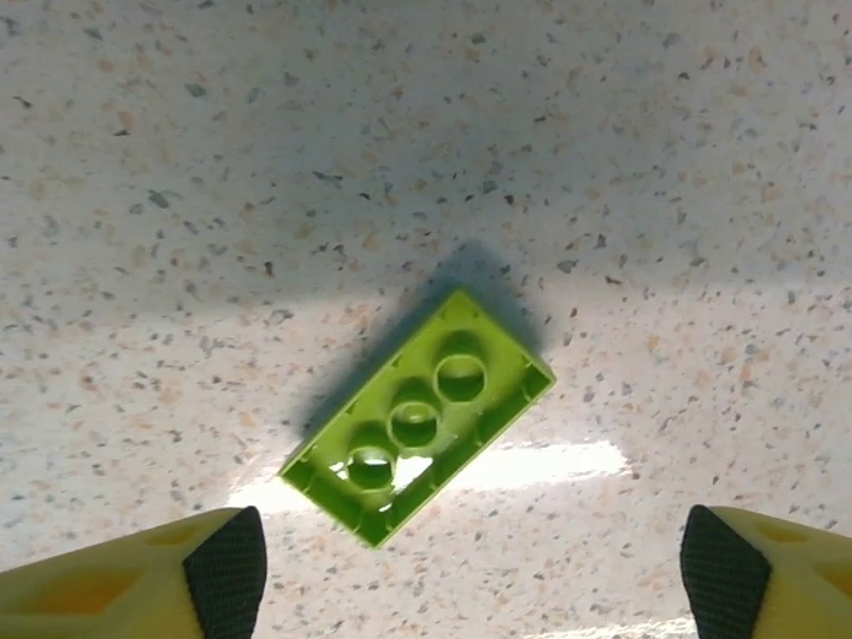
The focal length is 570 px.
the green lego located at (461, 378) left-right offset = left: 0.3 cm
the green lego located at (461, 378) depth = 13.7 cm
